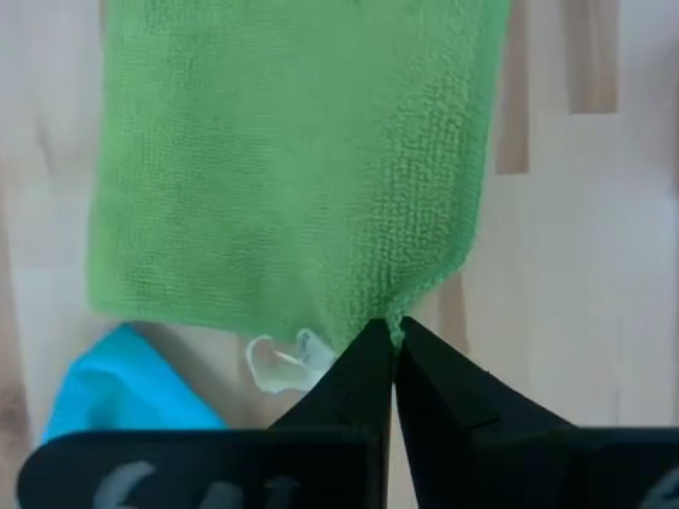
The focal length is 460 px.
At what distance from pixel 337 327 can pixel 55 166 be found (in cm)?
13.4

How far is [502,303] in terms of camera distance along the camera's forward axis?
20.8 centimetres

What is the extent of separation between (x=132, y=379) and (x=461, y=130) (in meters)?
0.15

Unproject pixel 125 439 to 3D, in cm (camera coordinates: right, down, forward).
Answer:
(-1.6, 1.4, 3.5)

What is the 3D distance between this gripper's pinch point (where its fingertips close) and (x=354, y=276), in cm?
3.0

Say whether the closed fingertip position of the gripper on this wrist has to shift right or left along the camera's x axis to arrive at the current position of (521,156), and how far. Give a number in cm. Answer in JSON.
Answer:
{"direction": "right", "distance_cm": 6.9}

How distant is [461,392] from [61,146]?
184 millimetres

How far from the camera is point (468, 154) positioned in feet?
0.45

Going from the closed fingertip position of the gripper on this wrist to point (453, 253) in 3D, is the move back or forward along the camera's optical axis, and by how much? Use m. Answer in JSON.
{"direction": "forward", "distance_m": 0.031}

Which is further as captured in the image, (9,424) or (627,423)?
(627,423)

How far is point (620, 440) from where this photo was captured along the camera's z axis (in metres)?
0.03

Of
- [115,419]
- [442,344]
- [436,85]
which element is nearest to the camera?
[442,344]

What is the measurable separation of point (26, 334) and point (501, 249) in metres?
0.20

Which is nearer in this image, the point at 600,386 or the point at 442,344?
the point at 442,344

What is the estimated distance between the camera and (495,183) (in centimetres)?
20.3

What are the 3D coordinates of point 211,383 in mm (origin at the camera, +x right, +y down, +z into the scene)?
(-55, 56, 197)

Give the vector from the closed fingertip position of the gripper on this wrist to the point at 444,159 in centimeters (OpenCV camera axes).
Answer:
(1.9, -4.8, 2.6)

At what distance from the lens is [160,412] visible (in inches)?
7.11

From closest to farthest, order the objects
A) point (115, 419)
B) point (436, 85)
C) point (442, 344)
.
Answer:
point (442, 344)
point (436, 85)
point (115, 419)

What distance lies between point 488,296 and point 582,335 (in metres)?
0.05

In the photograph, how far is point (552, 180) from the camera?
0.21m

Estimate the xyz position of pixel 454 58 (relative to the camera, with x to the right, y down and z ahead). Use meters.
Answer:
(0.034, -0.058, 0.134)

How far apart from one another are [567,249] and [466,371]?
0.526 ft

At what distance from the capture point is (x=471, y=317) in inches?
8.15

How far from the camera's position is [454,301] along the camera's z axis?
0.20 meters

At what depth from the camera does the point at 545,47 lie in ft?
0.66
